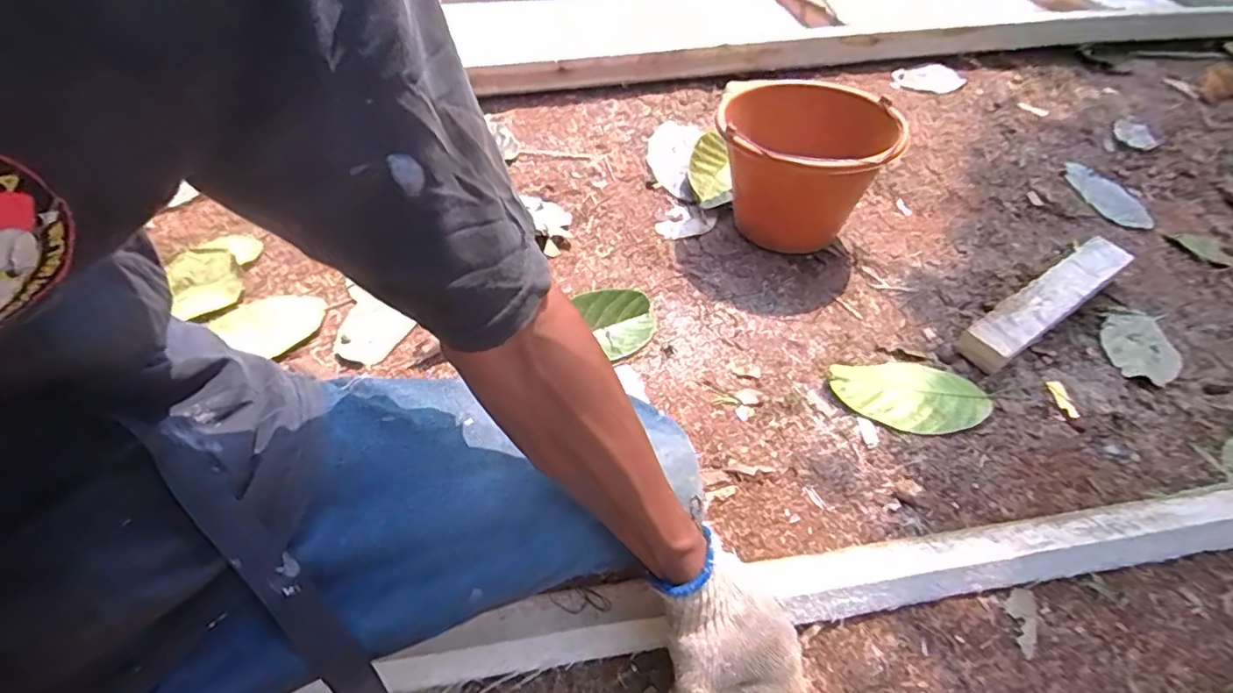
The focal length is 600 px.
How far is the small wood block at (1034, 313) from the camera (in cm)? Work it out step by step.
Endpoints: (968, 360), (1116, 245)
Physical size ~ 24.4 cm
Size in the image = sqrt((1116 - 968)**2 + (360 - 245)**2) = 187 px
Distance from the camera = focal length * physical size / size in the image = 600 * 24.4 / 187 = 78.3 cm
